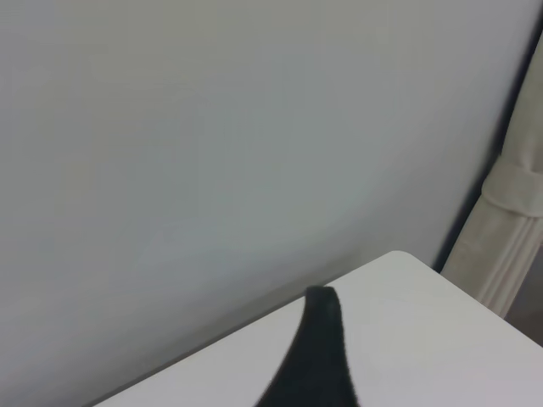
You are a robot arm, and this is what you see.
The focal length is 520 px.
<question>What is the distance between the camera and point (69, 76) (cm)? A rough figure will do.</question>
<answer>Approximately 41 cm.</answer>
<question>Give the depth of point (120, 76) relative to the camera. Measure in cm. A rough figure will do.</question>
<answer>I'd estimate 44 cm.</answer>
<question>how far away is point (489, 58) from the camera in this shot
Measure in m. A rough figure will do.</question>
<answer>I'd estimate 0.87 m.</answer>
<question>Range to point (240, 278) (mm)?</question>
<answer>It's 730 mm away.</answer>
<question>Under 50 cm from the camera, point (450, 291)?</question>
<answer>no</answer>
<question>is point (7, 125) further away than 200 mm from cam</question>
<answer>yes</answer>
